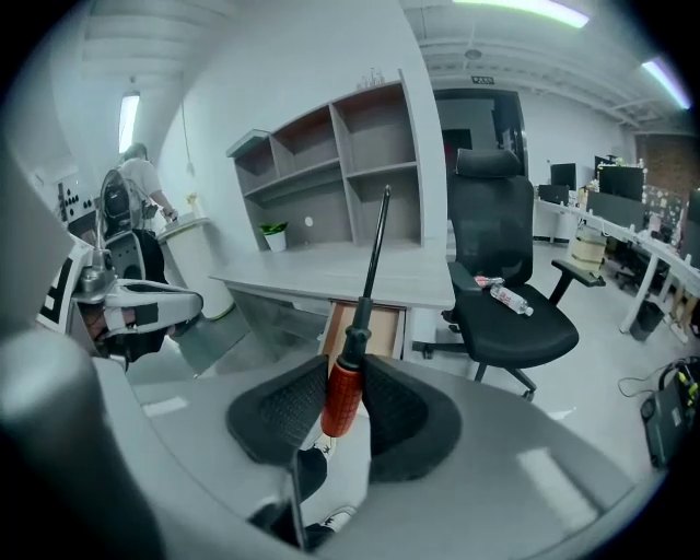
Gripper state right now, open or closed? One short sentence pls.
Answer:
The gripper is closed on an object.
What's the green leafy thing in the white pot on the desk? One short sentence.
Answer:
It's a small potted plant.
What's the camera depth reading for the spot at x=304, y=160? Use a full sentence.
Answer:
The estimated depth of the spot at x=304, y=160 from the camera is 77.8 cm.
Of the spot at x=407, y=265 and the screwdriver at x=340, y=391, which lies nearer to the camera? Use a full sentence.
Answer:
Between the spot at x=407, y=265 and the screwdriver at x=340, y=391, the one more in the foreground is the screwdriver at x=340, y=391.
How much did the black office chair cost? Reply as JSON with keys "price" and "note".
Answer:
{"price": null, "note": "can't tell the price from a photo"}
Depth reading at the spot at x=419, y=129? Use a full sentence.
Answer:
In this image, the depth of the spot at x=419, y=129 is roughly 50.1 cm.
